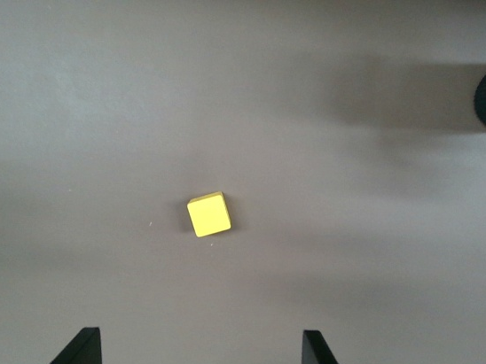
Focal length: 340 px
**Question:** What is the vertical displacement of the yellow block at (208, 210) from the gripper axis in the end effector's frame? Reply in plain English.
**Answer:** Target offset 2.8 centimeters up.

**Question:** If the end effector travels 50 centimeters straight along where it's pointed, does it stop short of the yellow block at (208, 210)? Reply YES or NO.
**Answer:** NO.

